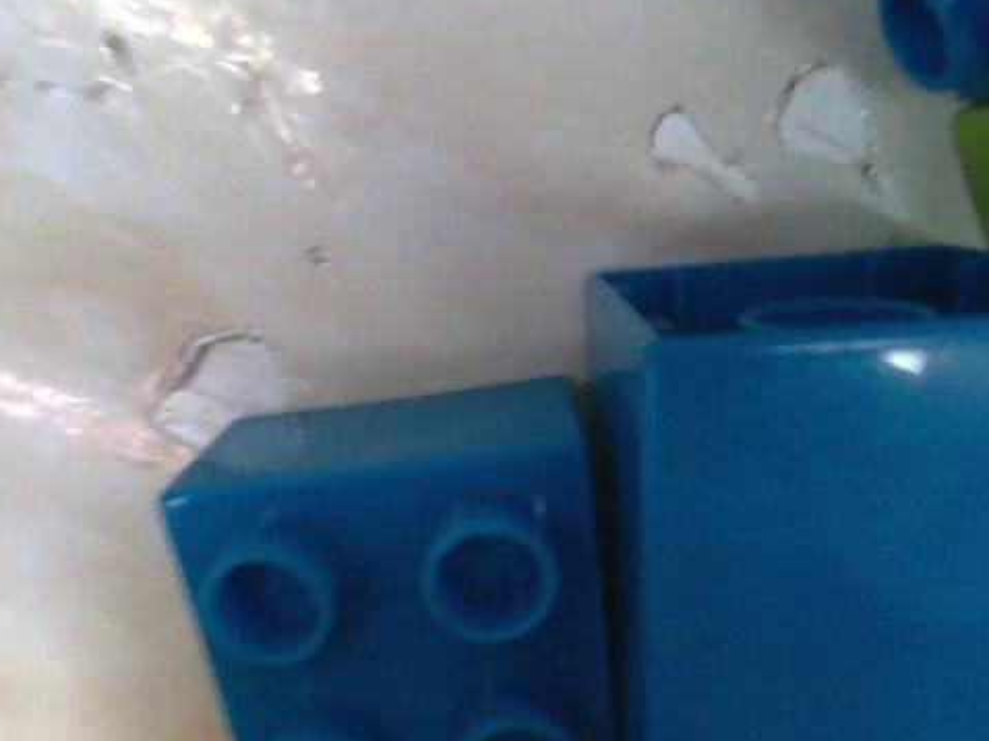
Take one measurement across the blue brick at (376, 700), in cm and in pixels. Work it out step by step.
Physical size ≈ 3.0 cm
Opposite edges: (231, 717), (607, 674)
Size in the image = sqrt((607 - 231)^2 + (717 - 674)^2) = 378 px
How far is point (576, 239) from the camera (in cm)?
7.0
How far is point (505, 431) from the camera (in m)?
0.06
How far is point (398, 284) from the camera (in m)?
0.07
